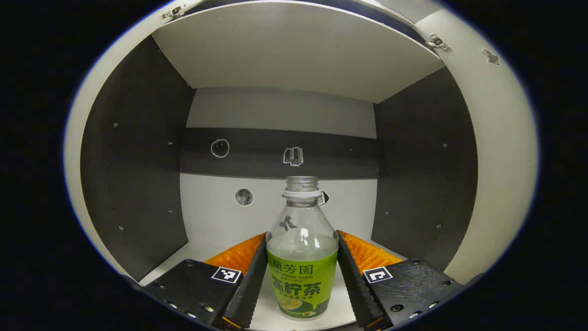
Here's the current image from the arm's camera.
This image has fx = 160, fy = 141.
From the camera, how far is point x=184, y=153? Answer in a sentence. Seen from the camera, point x=184, y=153 lies at a depth of 12 inches.
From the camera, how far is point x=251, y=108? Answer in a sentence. Seen from the camera, point x=251, y=108 lies at a depth of 13 inches.
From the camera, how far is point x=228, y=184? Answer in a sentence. Seen from the camera, point x=228, y=184 lies at a depth of 13 inches.
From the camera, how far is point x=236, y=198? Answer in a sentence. Seen from the camera, point x=236, y=198 lies at a depth of 13 inches.
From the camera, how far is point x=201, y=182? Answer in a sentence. Seen from the camera, point x=201, y=182 lies at a depth of 12 inches.
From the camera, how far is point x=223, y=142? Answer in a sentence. Seen from the camera, point x=223, y=142 lies at a depth of 13 inches.
